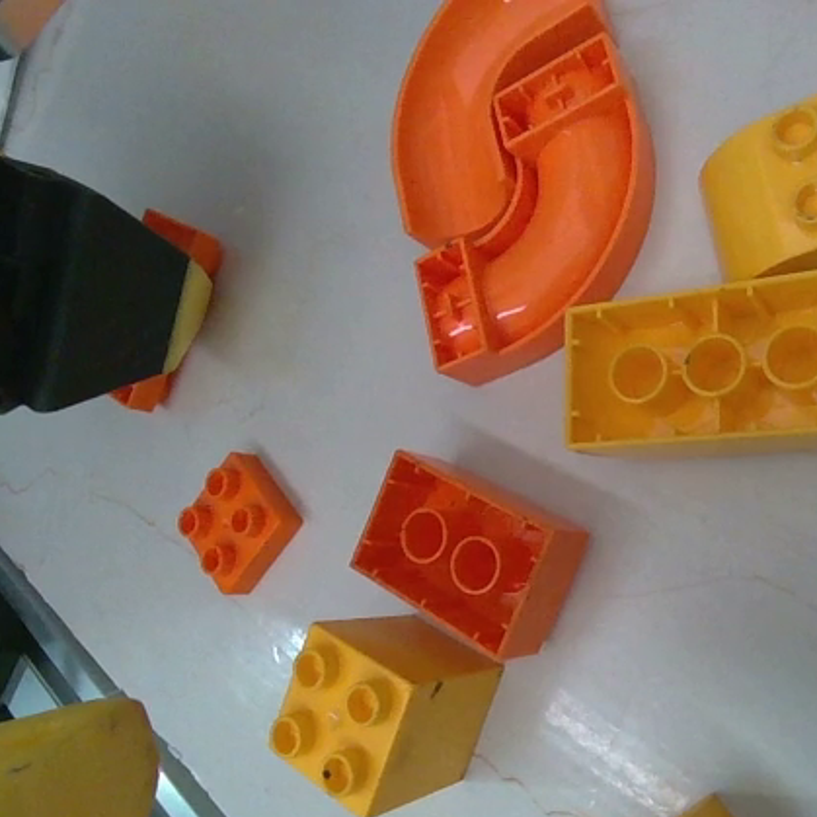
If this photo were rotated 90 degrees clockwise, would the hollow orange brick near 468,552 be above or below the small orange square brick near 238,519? Below.
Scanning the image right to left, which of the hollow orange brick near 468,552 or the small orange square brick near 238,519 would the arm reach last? The small orange square brick.
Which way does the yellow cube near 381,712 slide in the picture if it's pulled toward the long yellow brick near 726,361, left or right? Right.
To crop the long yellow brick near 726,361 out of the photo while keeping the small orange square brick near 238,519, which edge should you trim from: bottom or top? Top.
